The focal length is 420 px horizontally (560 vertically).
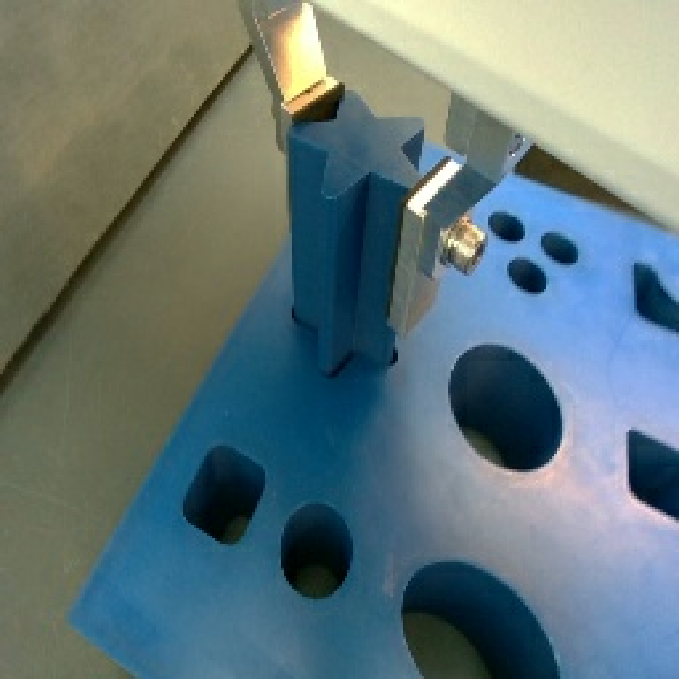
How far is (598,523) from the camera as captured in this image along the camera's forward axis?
0.146 meters

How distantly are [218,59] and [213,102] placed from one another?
0.031m

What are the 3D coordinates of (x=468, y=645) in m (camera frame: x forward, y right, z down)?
(0.164, 0.054, 0.091)

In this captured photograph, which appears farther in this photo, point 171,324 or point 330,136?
point 171,324

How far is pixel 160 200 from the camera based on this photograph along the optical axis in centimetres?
28.8

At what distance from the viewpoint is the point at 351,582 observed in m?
0.121

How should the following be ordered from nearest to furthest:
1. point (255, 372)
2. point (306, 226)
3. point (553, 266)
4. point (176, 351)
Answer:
point (306, 226) < point (255, 372) < point (553, 266) < point (176, 351)

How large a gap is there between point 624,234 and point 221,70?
0.318 m

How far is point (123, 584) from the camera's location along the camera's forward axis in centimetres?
12.2

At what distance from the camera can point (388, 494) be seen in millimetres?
137

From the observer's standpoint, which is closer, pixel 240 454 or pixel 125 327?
pixel 240 454

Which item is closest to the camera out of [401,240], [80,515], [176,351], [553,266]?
[401,240]

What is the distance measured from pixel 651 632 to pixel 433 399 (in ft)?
0.280

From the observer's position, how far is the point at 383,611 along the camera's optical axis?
11.8 cm

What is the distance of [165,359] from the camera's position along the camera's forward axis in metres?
0.227

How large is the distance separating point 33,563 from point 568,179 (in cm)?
36.9

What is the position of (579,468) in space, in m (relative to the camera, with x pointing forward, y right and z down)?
(0.155, 0.093, 0.035)

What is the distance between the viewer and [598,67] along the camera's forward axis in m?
0.066

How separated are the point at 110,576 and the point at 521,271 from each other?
0.669 ft

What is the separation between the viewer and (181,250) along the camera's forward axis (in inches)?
10.51

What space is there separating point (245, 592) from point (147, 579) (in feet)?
0.095

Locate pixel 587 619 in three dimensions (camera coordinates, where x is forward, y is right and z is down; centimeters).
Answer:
(13.0, 8.1, 6.6)

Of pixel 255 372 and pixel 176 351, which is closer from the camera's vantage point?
pixel 255 372
